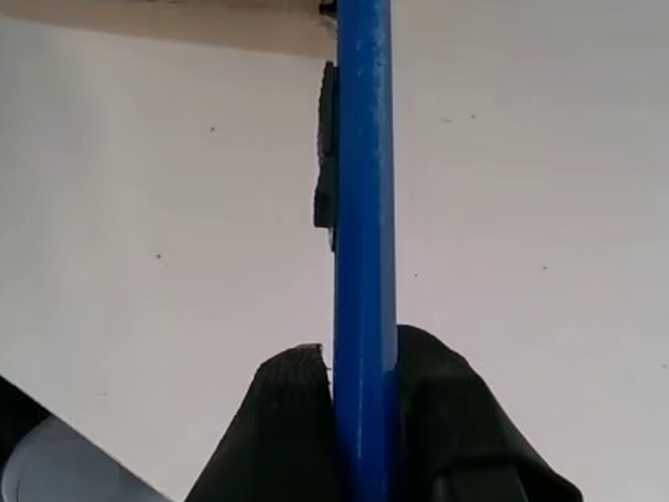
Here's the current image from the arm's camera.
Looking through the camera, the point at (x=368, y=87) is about 3.2in away.
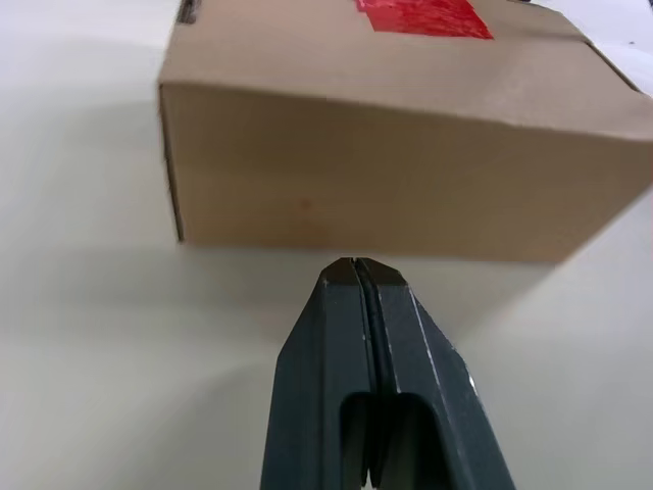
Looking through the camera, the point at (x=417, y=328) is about 2.6in away.
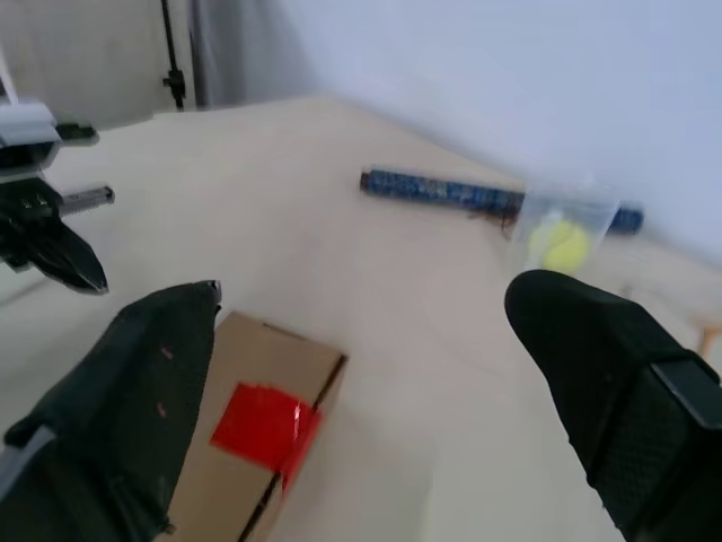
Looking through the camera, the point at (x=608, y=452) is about 2.8in away.
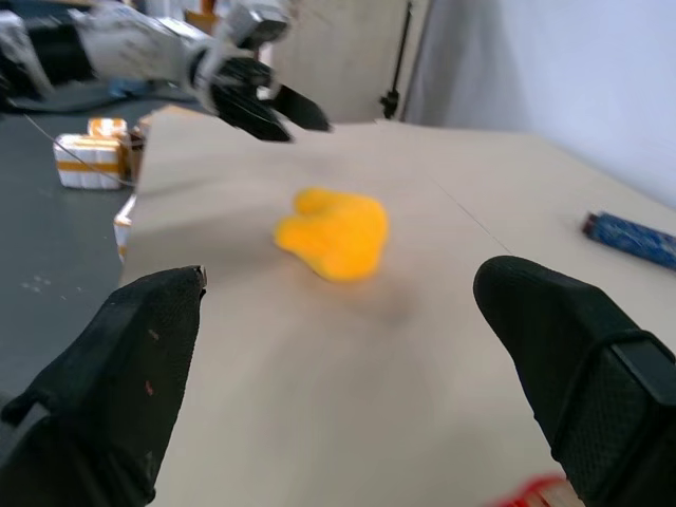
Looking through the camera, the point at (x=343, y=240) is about 14.0in away.
